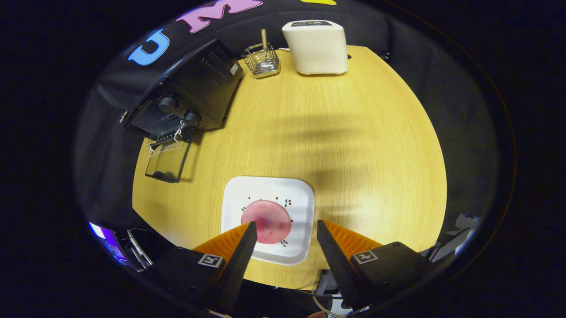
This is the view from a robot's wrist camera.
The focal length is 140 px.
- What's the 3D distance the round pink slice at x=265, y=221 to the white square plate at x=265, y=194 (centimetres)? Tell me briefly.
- My estimate is 5.1 centimetres.
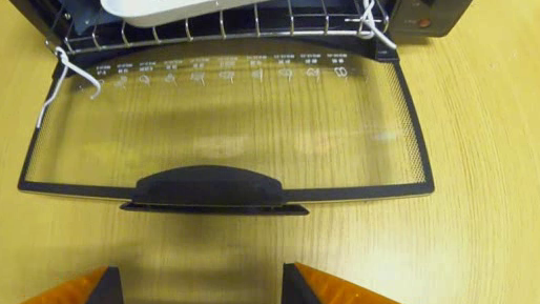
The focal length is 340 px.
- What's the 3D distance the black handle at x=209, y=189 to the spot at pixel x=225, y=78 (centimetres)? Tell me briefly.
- My estimate is 10.5 centimetres.
